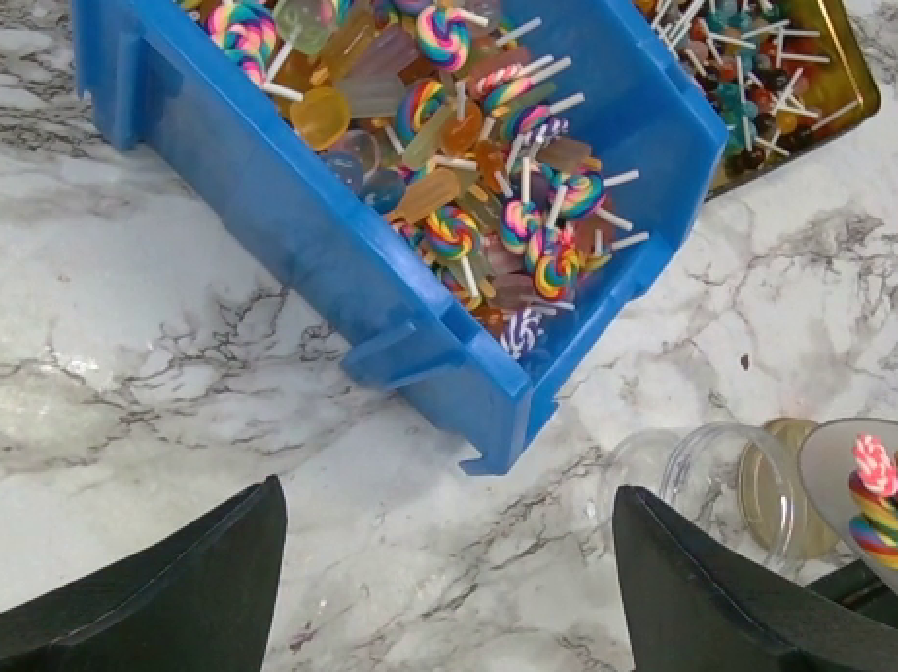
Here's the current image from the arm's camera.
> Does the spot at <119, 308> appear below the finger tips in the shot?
No.
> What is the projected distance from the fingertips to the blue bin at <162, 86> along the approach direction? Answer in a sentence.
The blue bin at <162, 86> is 0.160 m ahead.
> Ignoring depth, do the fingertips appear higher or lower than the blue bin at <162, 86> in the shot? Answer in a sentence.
The fingertips are lower in the shot.
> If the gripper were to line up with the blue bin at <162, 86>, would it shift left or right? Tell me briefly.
Hmm, left.
